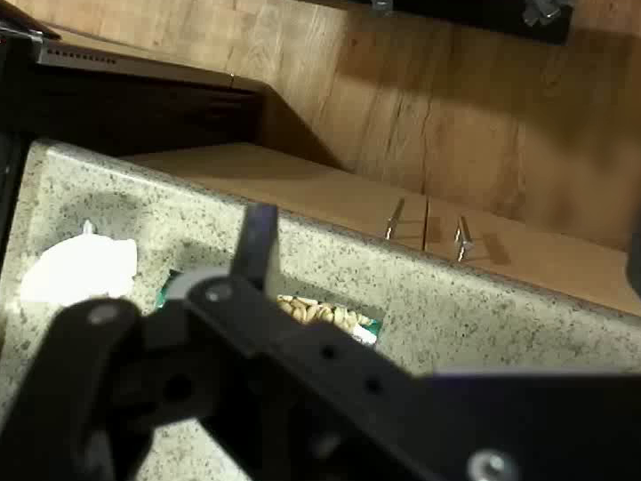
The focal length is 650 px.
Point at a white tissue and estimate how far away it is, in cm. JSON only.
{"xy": [82, 270], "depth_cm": 63.9}
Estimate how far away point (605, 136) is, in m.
1.287
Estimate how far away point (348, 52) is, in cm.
135.2
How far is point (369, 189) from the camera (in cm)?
108.6
